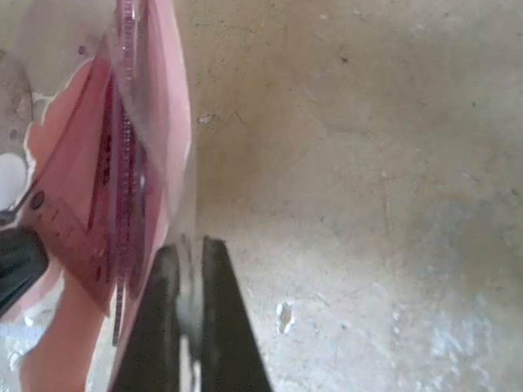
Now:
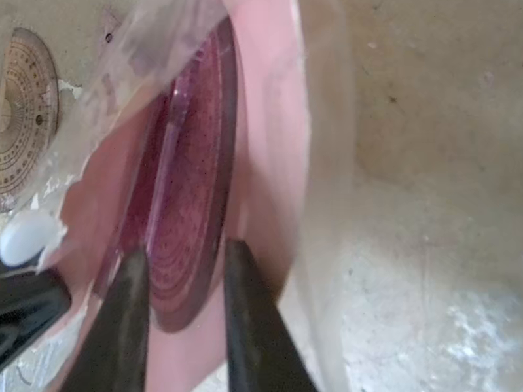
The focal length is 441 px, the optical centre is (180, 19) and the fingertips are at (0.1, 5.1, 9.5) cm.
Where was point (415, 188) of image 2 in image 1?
[371, 132]
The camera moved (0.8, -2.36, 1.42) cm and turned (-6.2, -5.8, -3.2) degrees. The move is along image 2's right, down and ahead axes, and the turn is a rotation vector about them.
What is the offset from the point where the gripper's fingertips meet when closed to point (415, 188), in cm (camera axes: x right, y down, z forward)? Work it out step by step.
In image 1: (371, 132)
Lens distortion: small
With the camera's turn undone = (371, 132) rotated by (6.2, 5.8, 3.2) degrees = (416, 99)
Parallax in y = 99 − 188 = -89 px
Pixels from centre = 99 − 19 = 80 px
Depth = (focal length × move down − pixels from centre × move ahead) ÷ parallax = (441 × (-2.36) − 80 × 1.42) ÷ (-89) = (-1040.76 − 113.6) ÷ (-89) = -1154.36 ÷ (-89) = 13.0 cm
Right of the camera ≈ 7.0 cm
Down from the camera ≈ 4.6 cm
From the fingertips = (right, down, depth) − fingertips = (7.0, 4.6, 13.0) − (0.1, 5.1, 9.5) = (6.9, -0.5, 3.5) cm
Between the fingers? no
